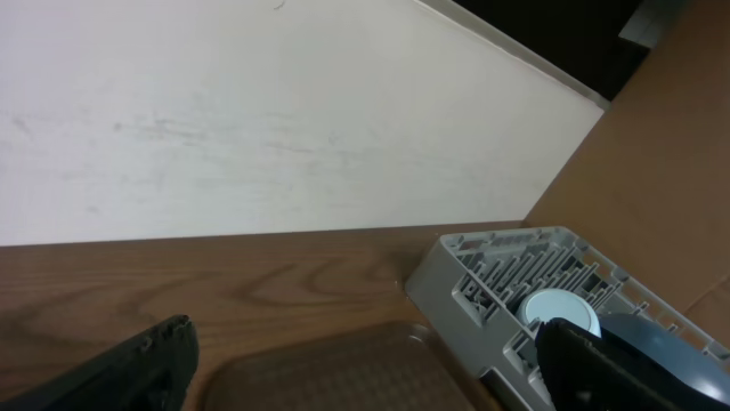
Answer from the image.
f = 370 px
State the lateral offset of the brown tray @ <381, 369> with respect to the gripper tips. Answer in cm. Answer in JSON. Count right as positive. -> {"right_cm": 1.6}
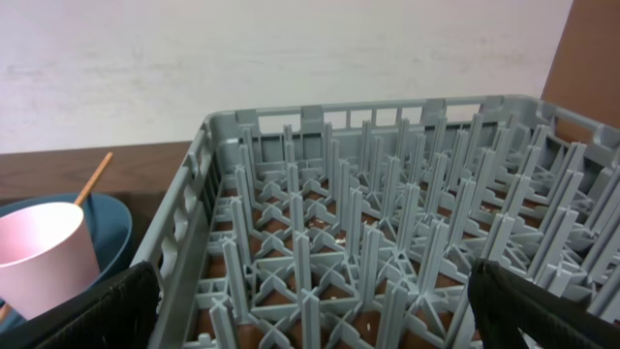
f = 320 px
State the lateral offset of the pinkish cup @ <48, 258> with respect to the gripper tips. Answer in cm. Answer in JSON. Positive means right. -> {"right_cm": -18.8}
